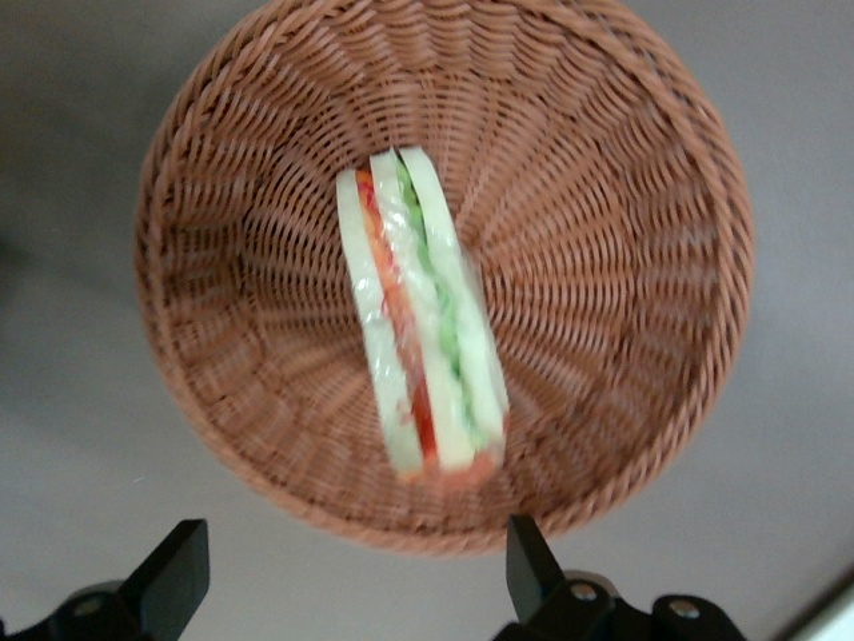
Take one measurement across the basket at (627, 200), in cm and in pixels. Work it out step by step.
Real size ≈ 28.7 cm
Edge pixels: (136, 277), (751, 277)
Size in the image = 751 − 136 = 615 px
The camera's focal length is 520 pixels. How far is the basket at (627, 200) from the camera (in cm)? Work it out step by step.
Depth = focal length × real size ÷ size in the image = 520 × 28.7 ÷ 615 = 24.3 cm
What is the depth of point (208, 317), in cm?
26.8
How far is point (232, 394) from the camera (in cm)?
27.7
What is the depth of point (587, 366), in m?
0.292
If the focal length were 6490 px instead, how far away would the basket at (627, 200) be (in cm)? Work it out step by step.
Depth = focal length × real size ÷ size in the image = 6490 × 28.7 ÷ 615 = 302.9 cm
